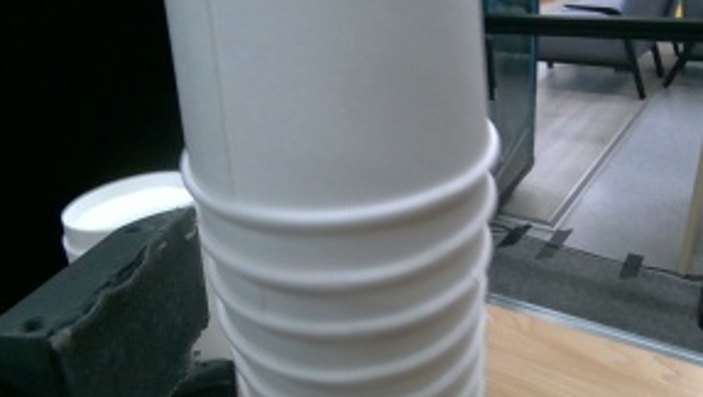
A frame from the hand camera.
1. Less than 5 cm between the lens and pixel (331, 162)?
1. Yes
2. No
2. No
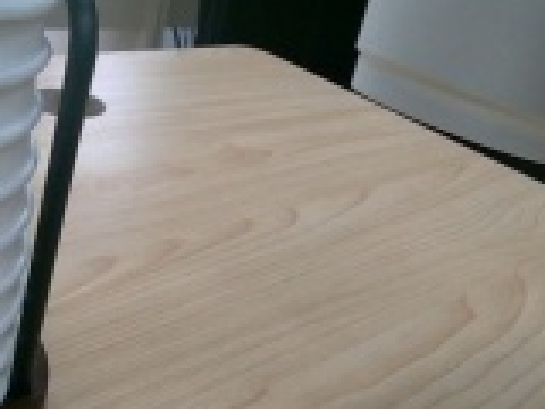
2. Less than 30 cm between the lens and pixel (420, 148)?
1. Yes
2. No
2. No
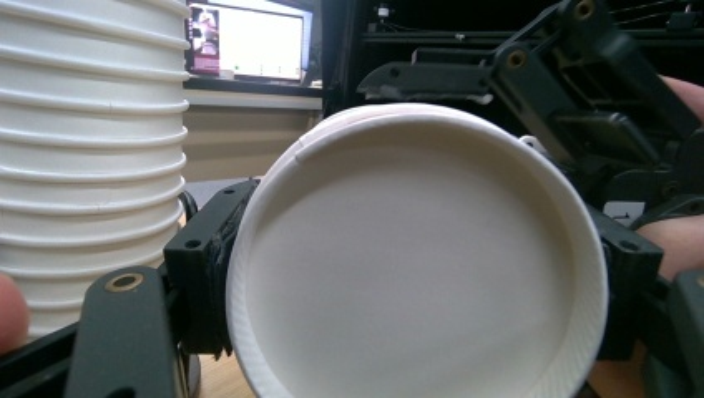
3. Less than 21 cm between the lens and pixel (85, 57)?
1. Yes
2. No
1. Yes
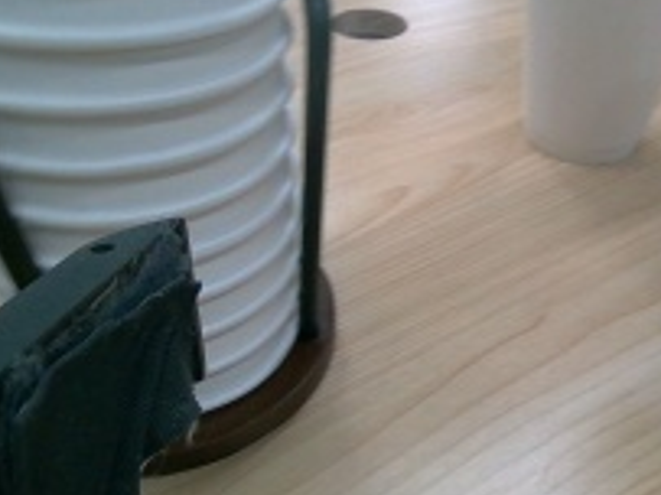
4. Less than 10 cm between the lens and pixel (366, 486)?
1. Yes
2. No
2. No
